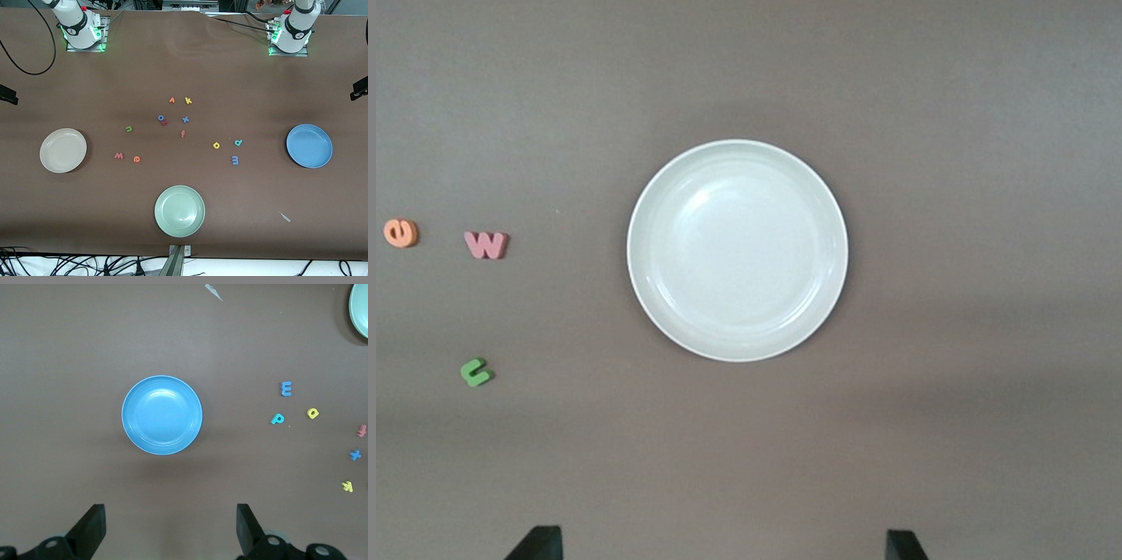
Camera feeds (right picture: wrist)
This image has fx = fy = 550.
Still short of the beige plate at pixel <738, 249> after the jaws advance 20 centimetres straight ahead? Answer in JSON.
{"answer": true}

